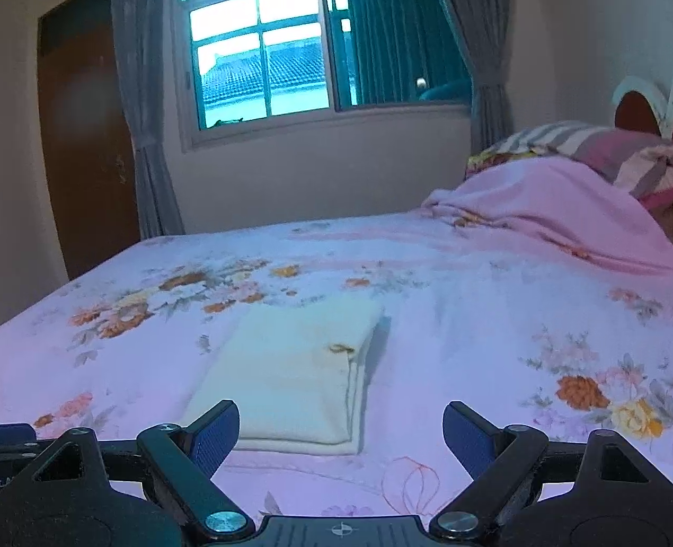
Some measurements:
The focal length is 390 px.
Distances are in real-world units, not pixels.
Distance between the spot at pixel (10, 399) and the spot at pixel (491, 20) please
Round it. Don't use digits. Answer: Two hundred twenty-nine centimetres
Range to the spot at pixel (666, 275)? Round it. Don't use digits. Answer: Fifty-eight centimetres
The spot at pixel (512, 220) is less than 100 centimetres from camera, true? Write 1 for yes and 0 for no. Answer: 1
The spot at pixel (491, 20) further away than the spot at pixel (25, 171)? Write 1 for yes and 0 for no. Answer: 0
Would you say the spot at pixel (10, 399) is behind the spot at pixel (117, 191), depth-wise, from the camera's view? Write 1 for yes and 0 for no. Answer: 0
